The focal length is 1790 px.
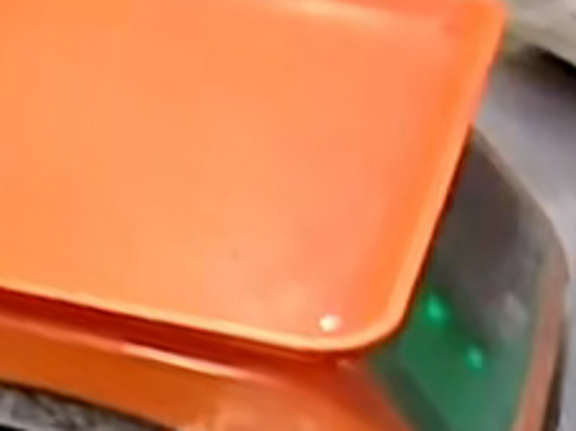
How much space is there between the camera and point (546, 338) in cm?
75.0

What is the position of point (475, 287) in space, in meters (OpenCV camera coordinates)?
(0.075, 0.029, 0.717)

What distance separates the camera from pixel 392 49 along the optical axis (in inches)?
30.38

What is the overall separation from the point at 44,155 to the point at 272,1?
166mm

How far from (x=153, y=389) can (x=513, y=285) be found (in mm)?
184

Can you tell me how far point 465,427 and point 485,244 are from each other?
0.107m

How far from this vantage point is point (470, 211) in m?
0.747

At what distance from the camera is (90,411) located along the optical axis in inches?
25.42

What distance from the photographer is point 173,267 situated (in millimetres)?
609

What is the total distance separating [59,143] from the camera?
0.652 m

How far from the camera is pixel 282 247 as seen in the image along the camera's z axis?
620 mm

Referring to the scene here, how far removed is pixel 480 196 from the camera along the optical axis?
0.762 meters

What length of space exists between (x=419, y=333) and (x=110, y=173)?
130mm

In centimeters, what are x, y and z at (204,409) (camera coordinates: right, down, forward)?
(-2.9, 6.7, 62.4)

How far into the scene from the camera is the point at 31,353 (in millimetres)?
626

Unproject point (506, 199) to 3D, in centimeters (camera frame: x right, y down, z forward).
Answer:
(9.5, -0.7, 77.7)

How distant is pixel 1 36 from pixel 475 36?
21.2 centimetres

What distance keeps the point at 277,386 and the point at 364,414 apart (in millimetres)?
31
